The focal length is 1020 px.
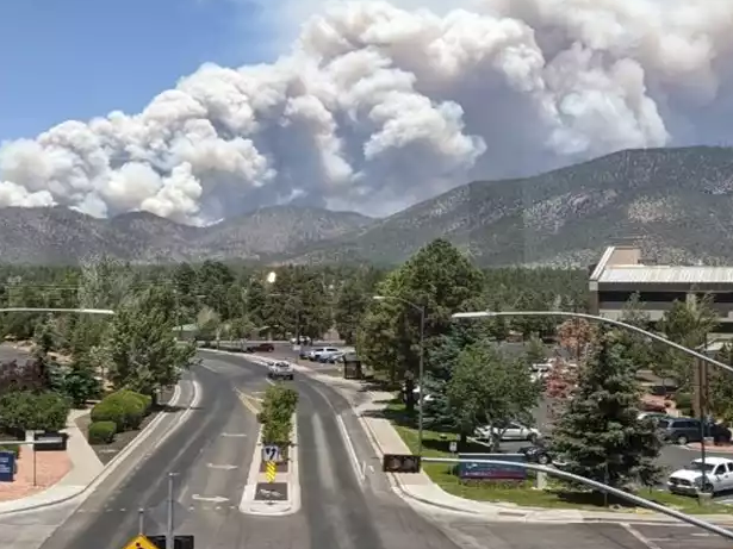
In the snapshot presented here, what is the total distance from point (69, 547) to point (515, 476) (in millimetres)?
24466

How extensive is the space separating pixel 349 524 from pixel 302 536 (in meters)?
3.33

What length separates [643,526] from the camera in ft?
145

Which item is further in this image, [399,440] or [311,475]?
[399,440]

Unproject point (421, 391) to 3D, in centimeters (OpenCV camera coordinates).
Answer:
(328, 705, 6213)

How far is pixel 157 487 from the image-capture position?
49977 millimetres

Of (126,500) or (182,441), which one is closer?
(126,500)

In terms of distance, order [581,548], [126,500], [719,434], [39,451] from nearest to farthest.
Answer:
[581,548] < [126,500] < [39,451] < [719,434]

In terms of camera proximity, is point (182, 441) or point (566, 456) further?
point (182, 441)

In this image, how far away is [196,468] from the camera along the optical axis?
5585 cm

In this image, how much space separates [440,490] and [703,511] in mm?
12299

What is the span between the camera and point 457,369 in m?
61.4

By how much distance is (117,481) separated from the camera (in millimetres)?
51453

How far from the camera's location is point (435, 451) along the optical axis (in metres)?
64.2

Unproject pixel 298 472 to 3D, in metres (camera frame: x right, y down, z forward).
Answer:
(-3.69, 10.68, 55.52)

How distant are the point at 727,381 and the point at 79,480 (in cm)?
4547

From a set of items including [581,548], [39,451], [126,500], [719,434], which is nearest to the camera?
[581,548]

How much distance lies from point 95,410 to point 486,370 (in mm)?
25789

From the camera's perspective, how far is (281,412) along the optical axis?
60.6m

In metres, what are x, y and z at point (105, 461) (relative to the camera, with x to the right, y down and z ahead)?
(-14.48, 10.37, 56.72)

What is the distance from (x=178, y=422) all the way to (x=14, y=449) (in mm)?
18796

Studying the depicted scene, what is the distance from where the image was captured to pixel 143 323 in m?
78.2

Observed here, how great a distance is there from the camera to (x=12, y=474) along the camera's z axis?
49570 mm
